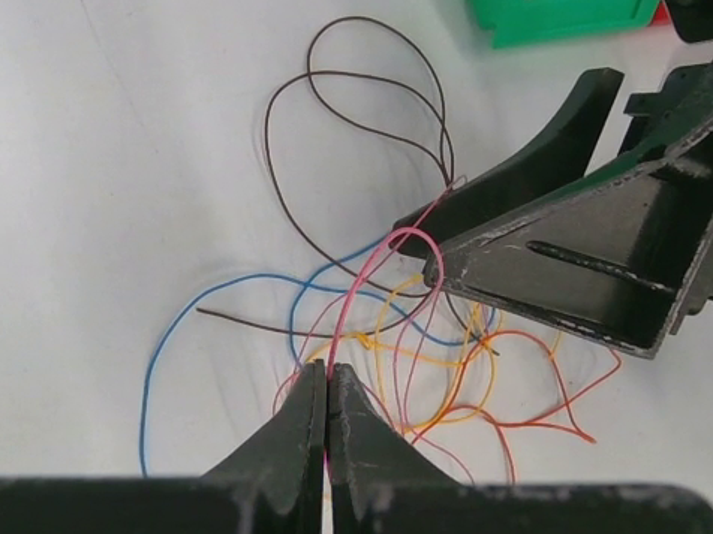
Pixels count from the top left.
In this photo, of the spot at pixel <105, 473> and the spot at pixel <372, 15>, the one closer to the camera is the spot at pixel <105, 473>.
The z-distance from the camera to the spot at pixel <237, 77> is fifteen inches.
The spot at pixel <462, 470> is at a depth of fifteen inches.
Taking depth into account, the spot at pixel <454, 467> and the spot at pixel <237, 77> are eleven inches apart.
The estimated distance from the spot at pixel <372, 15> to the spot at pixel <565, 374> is eleven inches.
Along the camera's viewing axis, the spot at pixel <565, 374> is sixteen inches out.
